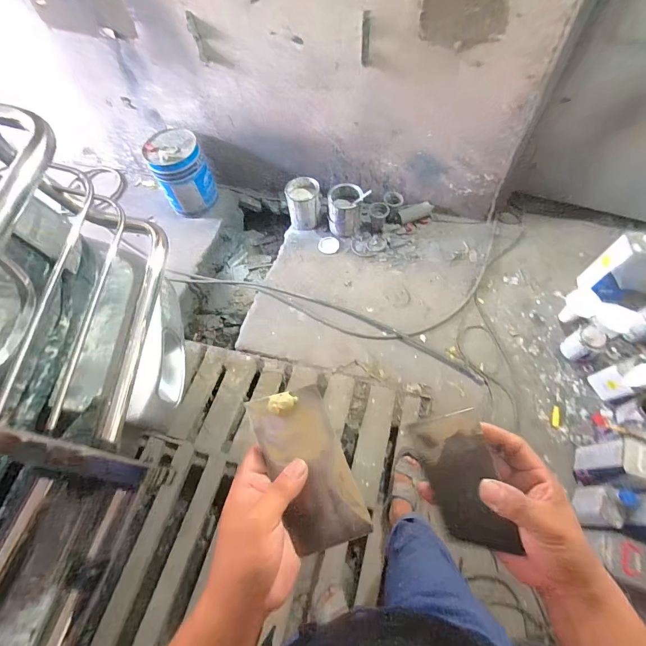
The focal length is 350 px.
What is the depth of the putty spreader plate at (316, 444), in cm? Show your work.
Edge pixels: (279, 393), (336, 546)
Real size: about 14.1 cm
Size in pixels = sqrt((336 - 279)^2 + (546 - 393)^2) = 163 px
Distance = focal length * real size / size in pixels = 350 * 14.1 / 163 = 30.3 cm
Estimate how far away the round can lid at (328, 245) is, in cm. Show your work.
Edge pixels: (317, 246), (340, 246)
Real size: about 11.2 cm
Size in pixels = 340 - 317 = 23 px
Distance = focal length * real size / size in pixels = 350 * 11.2 / 23 = 170.4 cm
